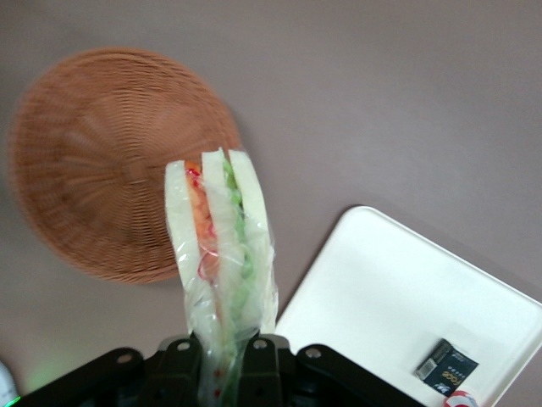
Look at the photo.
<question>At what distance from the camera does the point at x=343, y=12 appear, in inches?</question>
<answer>16.8</answer>
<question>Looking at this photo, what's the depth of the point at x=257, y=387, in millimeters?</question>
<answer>85</answer>
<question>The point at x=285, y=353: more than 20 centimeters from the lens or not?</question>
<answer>No.</answer>
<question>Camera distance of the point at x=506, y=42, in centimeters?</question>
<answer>43.7</answer>
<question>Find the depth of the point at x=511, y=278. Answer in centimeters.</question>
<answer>49.4</answer>
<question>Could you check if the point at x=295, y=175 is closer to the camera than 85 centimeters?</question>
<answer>Yes.</answer>
